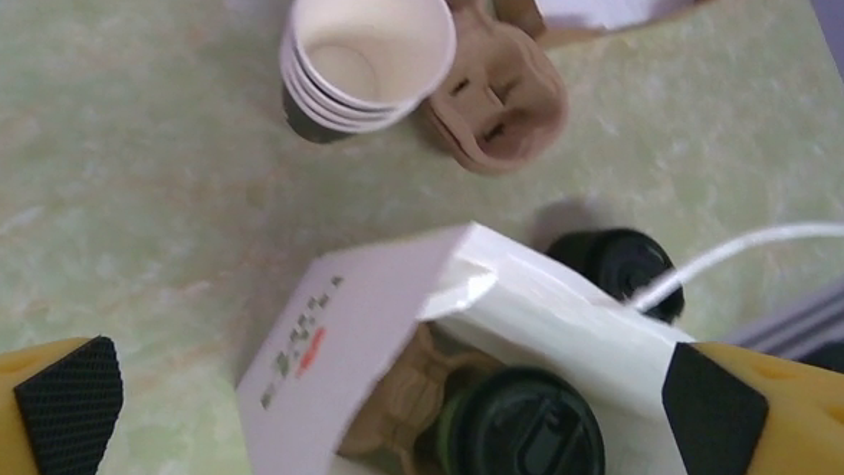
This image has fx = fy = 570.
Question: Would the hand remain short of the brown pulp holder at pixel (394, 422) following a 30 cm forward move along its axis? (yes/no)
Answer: No.

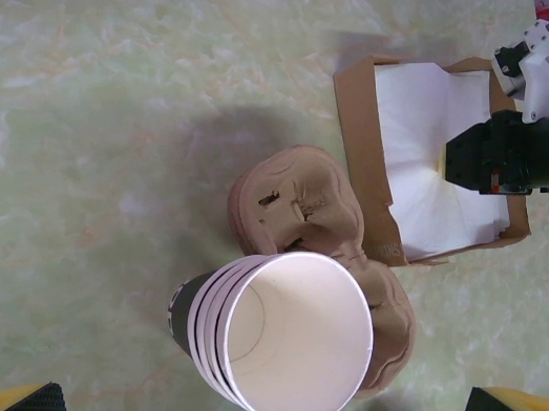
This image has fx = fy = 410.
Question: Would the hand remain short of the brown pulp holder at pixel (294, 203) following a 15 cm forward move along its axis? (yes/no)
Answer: Yes.

